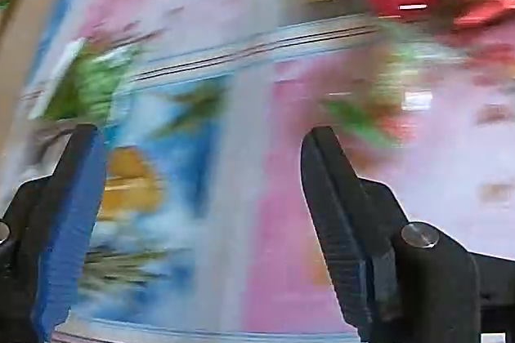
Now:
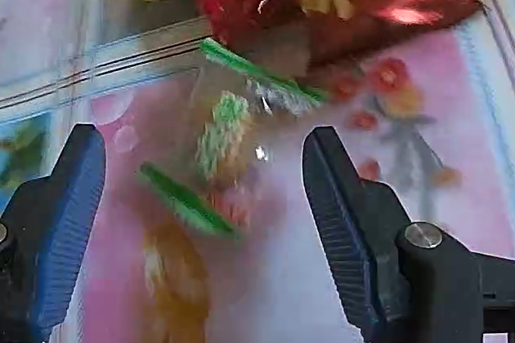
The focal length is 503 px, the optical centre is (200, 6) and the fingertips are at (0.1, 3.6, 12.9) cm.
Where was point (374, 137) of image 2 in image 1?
[496, 90]
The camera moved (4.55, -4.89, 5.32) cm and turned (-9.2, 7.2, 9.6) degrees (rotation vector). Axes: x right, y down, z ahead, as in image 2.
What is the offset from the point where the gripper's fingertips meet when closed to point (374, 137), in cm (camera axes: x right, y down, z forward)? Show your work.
Same point in image 1: (496, 90)
Lens distortion: large, but it mostly cancels out here
With the camera's turn undone = (496, 90) rotated by (9.2, -7.2, -9.6) degrees = (418, -36)
Parallax in y = -36 - 137 = -173 px
Pixels from centre = -36 - 6 = -42 px
Depth = (focal length * move down - pixels from centre * move ahead) / parallax = (503 * (-4.89) - (-42) * 5.32) / (-173) = (-2459.67 - (-223.44)) / (-173) = -2236.23 / (-173) = 12.9 cm
Right of the camera ~ 4.8 cm
Down from the camera ~ 3.6 cm
From the fingertips = (right, down, depth) - fingertips = (4.8, 3.6, 12.9) - (0.1, 3.6, 12.9) = (4.7, 0.0, 0.0) cm
If I closed now, would that point be between the fingertips? maybe
